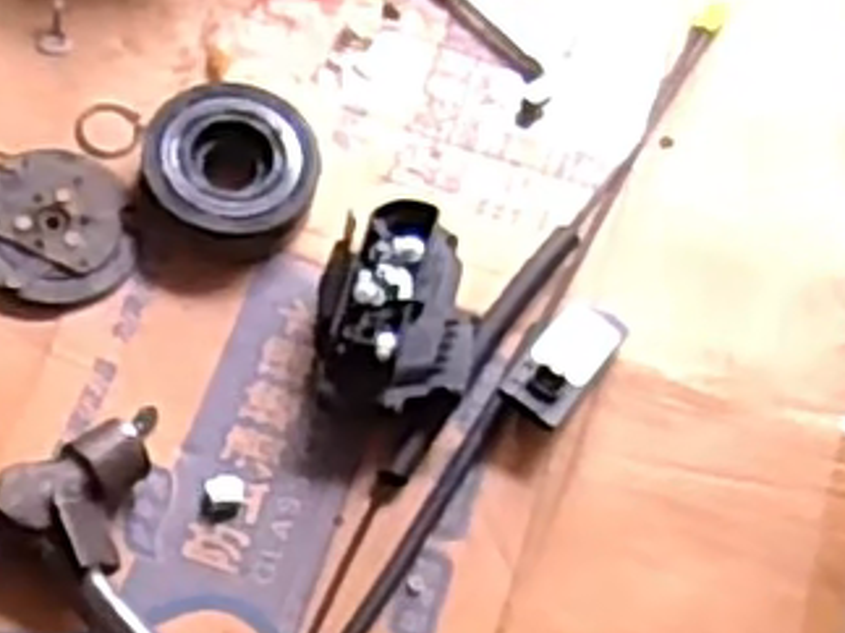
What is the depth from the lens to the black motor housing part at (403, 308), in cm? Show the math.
Edges: (392, 199), (392, 415)
Actual size across the line of sight ≈ 12.1 cm
Size in pixels = 415 - 199 = 216 px
Focal length ≈ 1510 px
Depth = focal length × actual size / size in pixels = 1510 × 12.1 / 216 = 84.6 cm
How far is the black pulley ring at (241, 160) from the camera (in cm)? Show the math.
Edges: (137, 170), (321, 168)
Actual size across the line of sight ≈ 10.9 cm
Size in pixels = √((321 - 137)² + (170 - 168)²) = 184 px
Depth = focal length × actual size / size in pixels = 1510 × 10.9 / 184 = 89.5 cm
